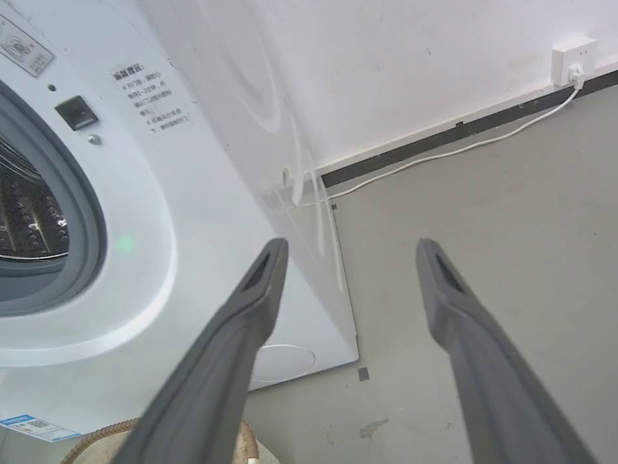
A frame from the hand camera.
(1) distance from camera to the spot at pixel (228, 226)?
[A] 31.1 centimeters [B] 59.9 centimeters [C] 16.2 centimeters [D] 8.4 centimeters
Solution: [A]
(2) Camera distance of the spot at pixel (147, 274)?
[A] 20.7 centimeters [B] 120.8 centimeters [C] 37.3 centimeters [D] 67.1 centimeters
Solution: [C]
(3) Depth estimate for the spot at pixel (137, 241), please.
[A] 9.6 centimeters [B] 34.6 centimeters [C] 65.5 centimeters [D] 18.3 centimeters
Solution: [B]
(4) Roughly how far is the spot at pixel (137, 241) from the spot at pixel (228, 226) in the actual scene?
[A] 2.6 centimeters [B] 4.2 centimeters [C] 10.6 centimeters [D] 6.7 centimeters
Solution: [C]
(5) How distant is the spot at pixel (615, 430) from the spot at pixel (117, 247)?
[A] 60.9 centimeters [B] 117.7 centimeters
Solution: [A]
